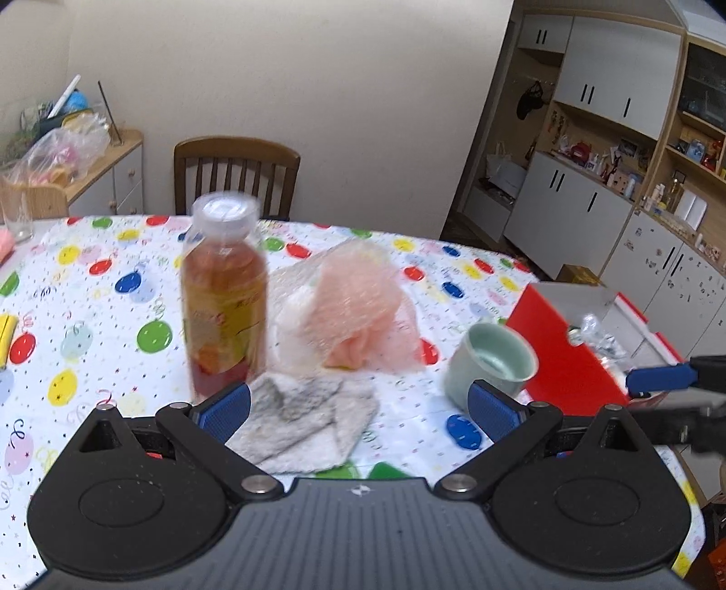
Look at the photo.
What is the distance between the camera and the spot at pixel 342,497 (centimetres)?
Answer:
Looks like 5.4 centimetres.
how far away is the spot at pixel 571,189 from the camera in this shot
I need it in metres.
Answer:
1.893 metres or so.
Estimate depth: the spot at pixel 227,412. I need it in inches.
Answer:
Approximately 4.4 inches.
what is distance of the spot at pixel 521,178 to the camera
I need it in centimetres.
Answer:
About 244.2 centimetres from the camera.
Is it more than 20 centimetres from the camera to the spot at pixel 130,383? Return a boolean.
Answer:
true
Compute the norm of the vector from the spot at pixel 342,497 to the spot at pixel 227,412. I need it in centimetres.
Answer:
Somewhere around 7.3 centimetres.
